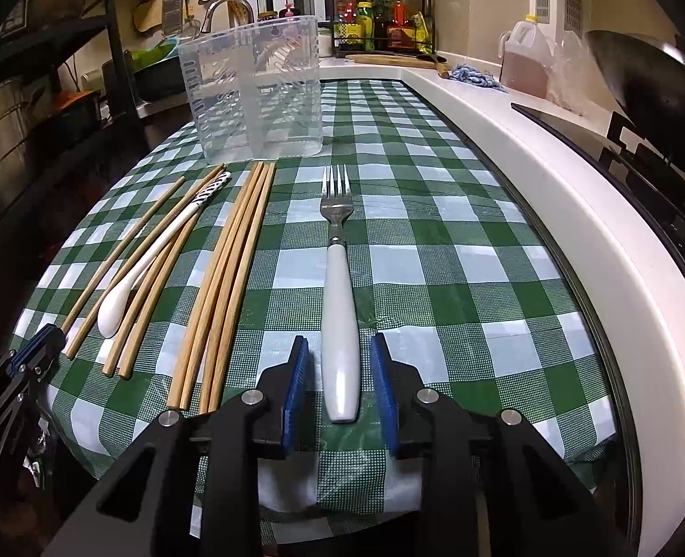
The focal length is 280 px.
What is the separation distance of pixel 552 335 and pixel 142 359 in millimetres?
233

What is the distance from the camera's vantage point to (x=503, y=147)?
20.7 centimetres

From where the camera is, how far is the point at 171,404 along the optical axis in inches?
4.12

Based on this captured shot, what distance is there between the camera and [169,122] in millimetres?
654

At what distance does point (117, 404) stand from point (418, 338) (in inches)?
6.49

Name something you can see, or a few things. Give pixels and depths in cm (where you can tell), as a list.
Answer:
- spice rack (379, 18)
- fork (340, 315): 13.3 cm
- chopsticks (229, 288): 15.4 cm
- spoon (124, 292): 14.4 cm
- holder (256, 86): 22.3 cm

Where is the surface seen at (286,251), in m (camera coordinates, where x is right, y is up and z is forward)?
(-0.036, 0.018, 0.179)

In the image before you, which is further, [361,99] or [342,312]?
[361,99]

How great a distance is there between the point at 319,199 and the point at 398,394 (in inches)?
6.68

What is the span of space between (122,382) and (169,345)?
0.04 m

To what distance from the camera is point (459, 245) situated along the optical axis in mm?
177

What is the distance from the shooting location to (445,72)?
1.430ft

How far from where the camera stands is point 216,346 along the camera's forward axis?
0.422 ft

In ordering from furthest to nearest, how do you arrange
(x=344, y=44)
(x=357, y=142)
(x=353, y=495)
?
1. (x=344, y=44)
2. (x=357, y=142)
3. (x=353, y=495)

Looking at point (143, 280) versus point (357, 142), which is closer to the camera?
point (143, 280)

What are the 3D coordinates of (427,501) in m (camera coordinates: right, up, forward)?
(0.019, -0.048, 0.044)

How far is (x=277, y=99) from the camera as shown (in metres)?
0.23

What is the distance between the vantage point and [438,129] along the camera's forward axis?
0.34 meters
